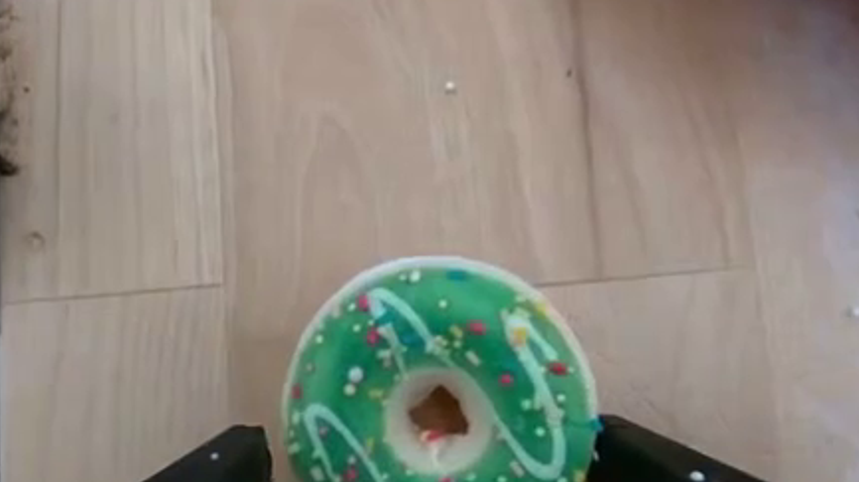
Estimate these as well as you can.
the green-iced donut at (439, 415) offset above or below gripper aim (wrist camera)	Up: 0.009 m
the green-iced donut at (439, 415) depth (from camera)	0.098 m
